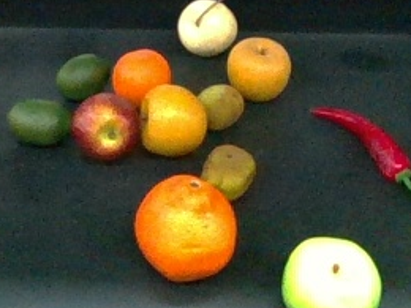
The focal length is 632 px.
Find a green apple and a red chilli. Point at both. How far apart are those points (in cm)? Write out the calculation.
Green apple: pixel (331, 286), depth ≈ 54.0 cm
Red chilli: pixel (364, 139), depth ≈ 79.3 cm
Difference in the image plane ≈ 15.5 cm
Depth difference = 79.3 - 54.0 = 25.3 cm
Straight-line distance = sqrt(difference in the image plane^2 + depth difference^2) = sqrt(15.5^2 + 25.3^2) = 29.7 cm
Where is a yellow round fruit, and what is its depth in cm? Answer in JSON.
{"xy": [171, 117], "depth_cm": 74.7}
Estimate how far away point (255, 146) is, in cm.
79.8
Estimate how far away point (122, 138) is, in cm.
74.2
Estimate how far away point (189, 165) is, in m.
0.758
